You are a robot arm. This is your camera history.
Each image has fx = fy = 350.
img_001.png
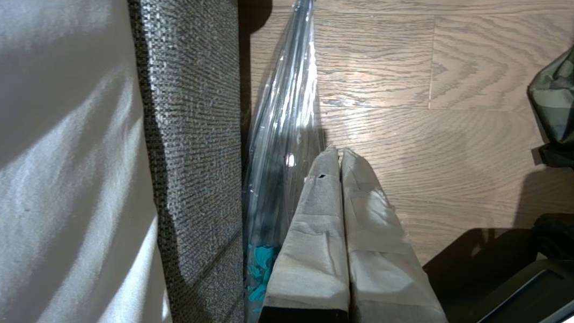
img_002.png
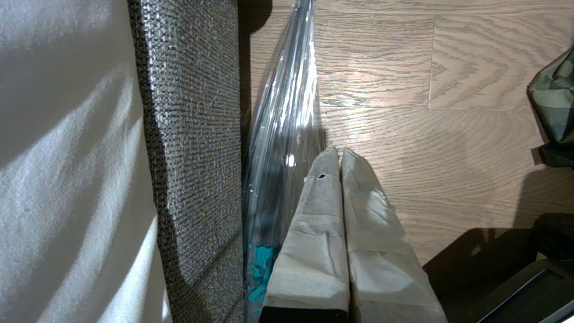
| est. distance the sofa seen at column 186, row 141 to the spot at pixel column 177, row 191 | 4 cm |
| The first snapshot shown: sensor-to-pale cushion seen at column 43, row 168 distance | 13 cm |
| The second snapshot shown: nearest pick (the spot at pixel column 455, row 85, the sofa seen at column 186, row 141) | the sofa seen at column 186, row 141 |
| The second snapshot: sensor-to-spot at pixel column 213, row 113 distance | 32 cm |
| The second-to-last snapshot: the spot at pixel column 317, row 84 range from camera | 51 cm |
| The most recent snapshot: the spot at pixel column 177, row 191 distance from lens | 25 cm |
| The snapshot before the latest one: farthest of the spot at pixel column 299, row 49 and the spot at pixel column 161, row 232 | the spot at pixel column 299, row 49 |
